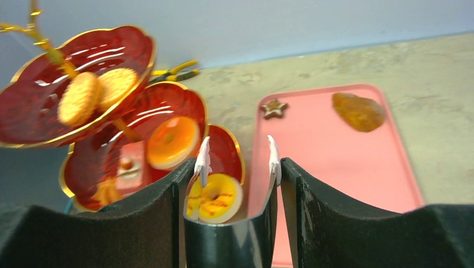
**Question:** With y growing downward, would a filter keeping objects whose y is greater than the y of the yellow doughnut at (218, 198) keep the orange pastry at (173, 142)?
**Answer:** no

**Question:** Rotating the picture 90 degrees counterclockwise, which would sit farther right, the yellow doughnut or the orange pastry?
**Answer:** the yellow doughnut

